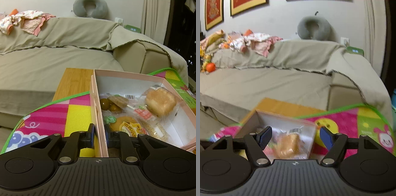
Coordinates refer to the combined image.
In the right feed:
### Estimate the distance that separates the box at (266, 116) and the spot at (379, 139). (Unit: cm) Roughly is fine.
They're about 40 cm apart.

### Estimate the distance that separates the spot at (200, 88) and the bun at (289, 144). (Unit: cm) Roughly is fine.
They're about 126 cm apart.

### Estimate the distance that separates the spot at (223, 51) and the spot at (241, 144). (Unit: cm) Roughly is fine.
They're about 176 cm apart.

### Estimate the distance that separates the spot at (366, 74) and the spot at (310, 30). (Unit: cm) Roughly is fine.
They're about 84 cm apart.

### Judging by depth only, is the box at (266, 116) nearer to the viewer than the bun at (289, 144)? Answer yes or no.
No

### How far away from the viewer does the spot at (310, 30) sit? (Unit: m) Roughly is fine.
The depth is 1.01 m.

